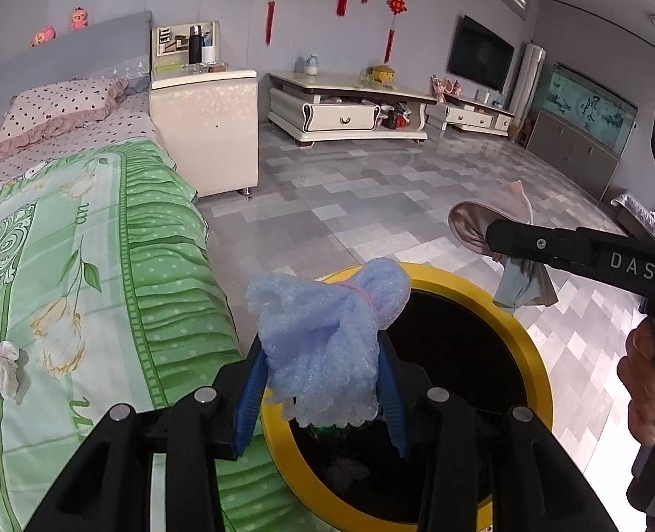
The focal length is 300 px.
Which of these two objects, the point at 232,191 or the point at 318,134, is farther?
the point at 318,134

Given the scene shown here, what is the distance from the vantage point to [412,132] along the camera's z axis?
7.605 ft

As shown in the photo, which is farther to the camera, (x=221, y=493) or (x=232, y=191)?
(x=232, y=191)

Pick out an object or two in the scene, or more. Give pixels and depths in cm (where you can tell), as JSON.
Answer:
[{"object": "cream nightstand", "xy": [206, 130], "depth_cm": 104.1}, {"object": "crumpled white tissue", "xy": [7, 367]}, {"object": "green cover", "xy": [81, 259], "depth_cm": 28.1}]

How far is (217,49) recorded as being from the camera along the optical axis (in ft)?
5.045

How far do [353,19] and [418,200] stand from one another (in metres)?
1.869

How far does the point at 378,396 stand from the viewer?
0.322 ft

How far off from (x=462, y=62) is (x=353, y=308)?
408.8cm

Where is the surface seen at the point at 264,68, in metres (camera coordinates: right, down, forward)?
(-0.500, -1.575, 1.938)

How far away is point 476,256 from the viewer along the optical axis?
1271 millimetres

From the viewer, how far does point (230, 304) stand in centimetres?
89.8

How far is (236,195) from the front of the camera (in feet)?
4.466

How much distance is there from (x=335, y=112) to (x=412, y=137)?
0.864m

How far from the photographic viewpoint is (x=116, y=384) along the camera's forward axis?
0.623 ft

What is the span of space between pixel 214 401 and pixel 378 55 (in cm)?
310.0

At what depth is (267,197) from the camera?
4.546 feet

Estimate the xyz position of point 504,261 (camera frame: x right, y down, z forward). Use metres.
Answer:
(0.103, -0.003, 0.149)

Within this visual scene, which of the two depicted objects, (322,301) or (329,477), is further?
(329,477)
